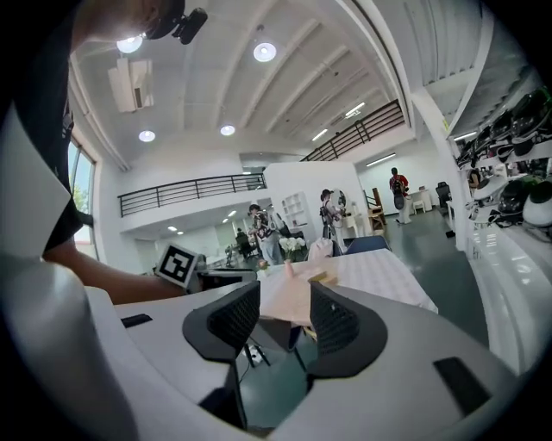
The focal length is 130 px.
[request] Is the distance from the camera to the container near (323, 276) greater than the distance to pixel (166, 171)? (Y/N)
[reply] N
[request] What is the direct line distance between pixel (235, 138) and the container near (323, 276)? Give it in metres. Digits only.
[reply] 6.751
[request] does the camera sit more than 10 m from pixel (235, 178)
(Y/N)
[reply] N
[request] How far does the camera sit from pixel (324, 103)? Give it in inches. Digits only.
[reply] 181.7
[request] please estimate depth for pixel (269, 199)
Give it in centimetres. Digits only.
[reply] 589.6
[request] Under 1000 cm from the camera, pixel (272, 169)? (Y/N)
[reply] Y
